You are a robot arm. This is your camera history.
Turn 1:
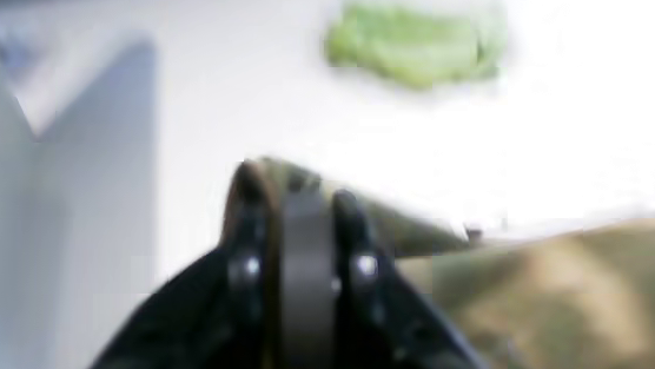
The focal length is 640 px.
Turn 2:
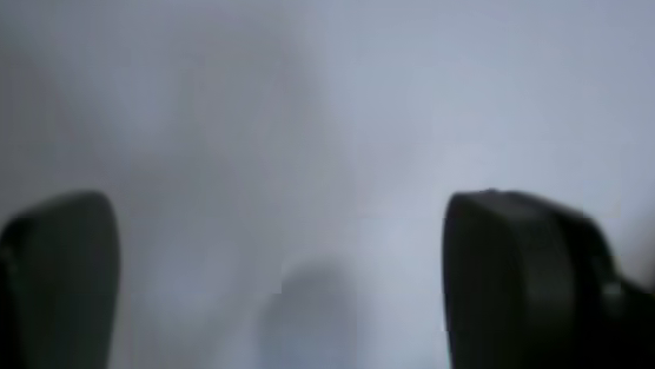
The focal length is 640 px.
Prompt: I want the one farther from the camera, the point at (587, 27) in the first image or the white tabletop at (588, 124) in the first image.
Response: point at (587, 27) in the first image

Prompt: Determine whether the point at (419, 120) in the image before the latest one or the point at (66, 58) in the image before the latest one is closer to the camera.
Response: point at (419, 120) in the image before the latest one

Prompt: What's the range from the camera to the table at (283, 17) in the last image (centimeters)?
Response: 20.3

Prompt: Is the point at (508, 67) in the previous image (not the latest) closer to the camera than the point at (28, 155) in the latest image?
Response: no

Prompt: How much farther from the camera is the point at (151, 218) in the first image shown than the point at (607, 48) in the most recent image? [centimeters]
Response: 55.0

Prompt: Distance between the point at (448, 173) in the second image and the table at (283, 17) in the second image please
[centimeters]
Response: 7.1

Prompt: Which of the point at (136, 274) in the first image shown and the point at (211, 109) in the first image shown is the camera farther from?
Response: point at (211, 109) in the first image shown

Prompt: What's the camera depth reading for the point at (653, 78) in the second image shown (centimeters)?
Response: 18.3

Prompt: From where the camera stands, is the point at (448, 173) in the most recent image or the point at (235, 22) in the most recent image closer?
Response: point at (448, 173) in the most recent image

